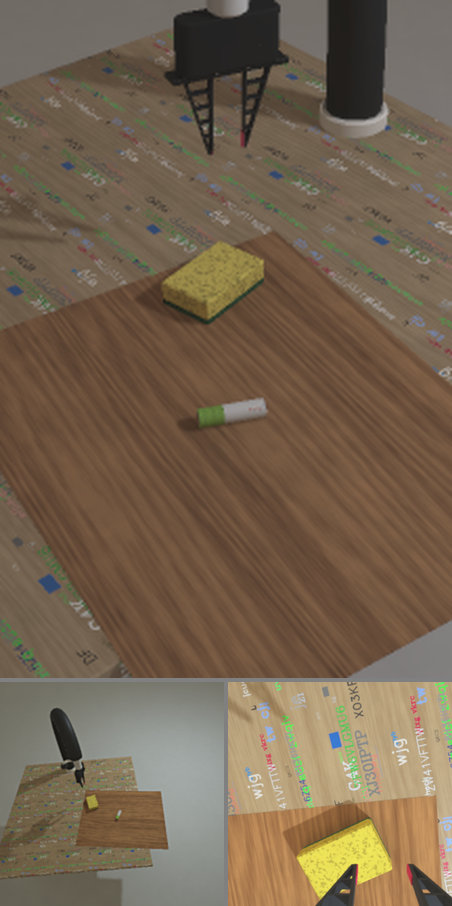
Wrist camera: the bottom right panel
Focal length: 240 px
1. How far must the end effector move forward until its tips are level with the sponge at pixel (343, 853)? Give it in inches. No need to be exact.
4
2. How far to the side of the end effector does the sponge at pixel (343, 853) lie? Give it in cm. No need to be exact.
4 left
